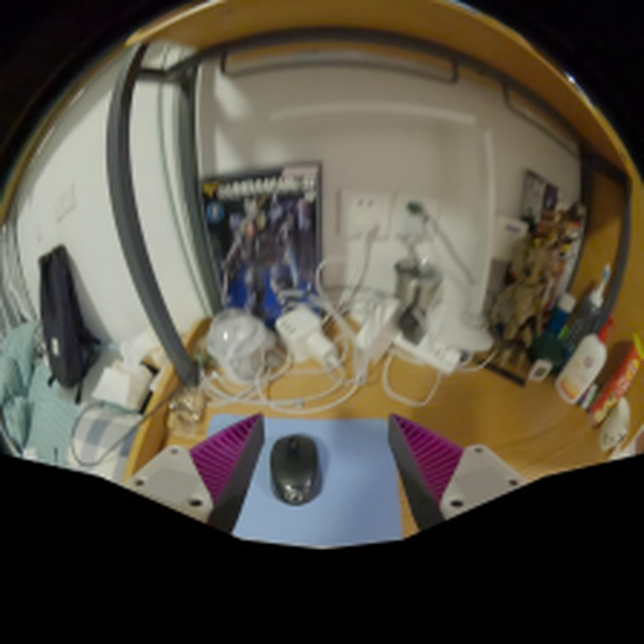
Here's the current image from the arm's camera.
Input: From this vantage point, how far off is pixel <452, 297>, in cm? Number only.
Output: 50.9
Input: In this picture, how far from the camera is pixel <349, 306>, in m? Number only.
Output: 0.518
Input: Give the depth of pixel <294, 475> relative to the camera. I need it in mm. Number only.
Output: 239
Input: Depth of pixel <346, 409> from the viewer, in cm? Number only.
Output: 35.5
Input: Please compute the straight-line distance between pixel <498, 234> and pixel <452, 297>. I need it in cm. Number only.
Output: 18.8
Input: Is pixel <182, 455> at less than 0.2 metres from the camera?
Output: Yes.
